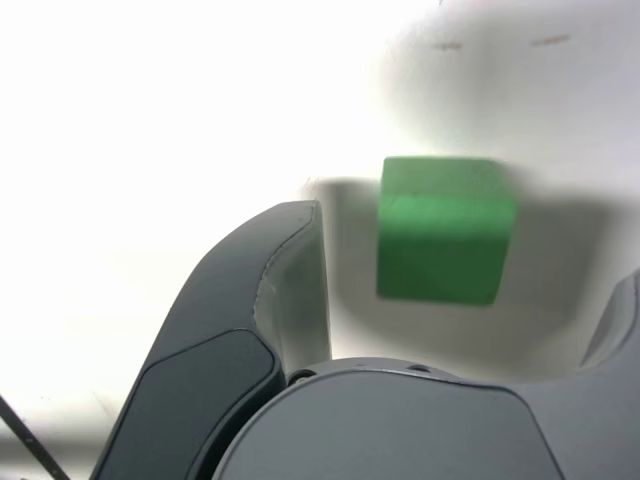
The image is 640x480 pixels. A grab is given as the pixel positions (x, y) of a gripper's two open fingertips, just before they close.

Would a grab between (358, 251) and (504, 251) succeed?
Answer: Yes

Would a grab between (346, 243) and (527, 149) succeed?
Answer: Yes

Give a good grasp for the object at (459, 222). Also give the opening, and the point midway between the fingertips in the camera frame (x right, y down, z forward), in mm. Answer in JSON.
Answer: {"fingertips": [[352, 211], [517, 220]], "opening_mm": 61, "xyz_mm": [44, -10, 150]}

